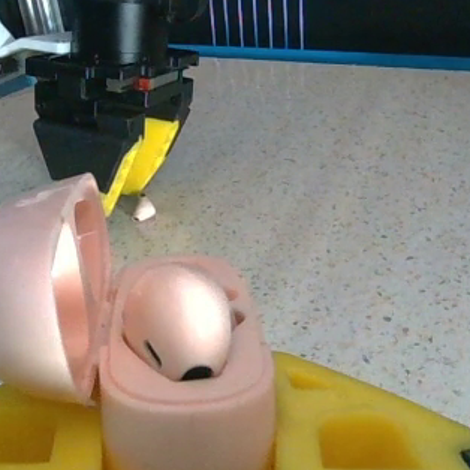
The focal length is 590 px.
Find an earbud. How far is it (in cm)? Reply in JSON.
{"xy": [178, 325], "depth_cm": 6.4}
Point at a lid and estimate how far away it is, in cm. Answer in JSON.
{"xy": [33, 268], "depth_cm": 6.1}
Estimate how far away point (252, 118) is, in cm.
50.0
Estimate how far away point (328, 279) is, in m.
0.31
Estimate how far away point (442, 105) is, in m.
0.48
